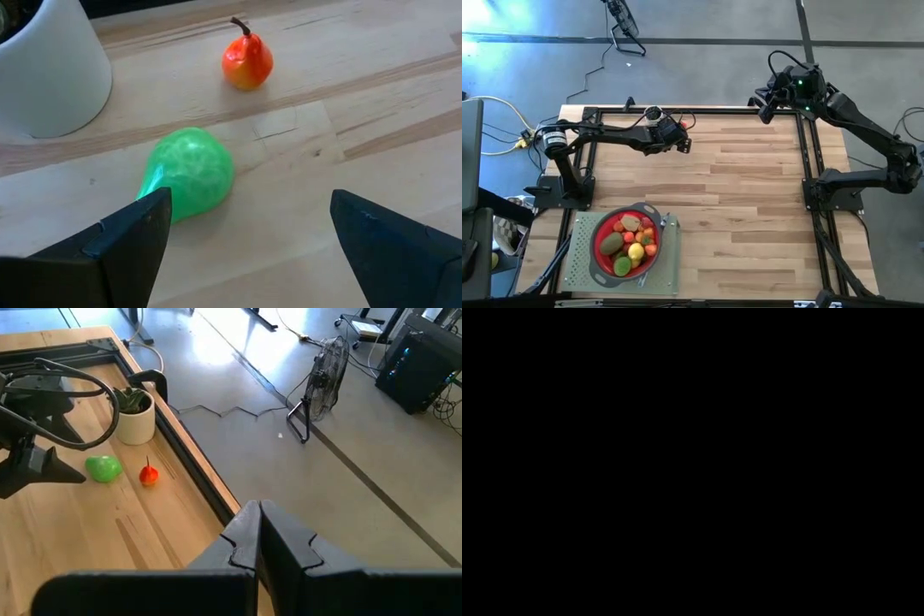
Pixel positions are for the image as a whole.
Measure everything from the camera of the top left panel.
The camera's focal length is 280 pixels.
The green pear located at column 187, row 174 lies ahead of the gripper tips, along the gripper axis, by 3.7 centimetres.
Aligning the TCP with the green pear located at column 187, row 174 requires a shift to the left.
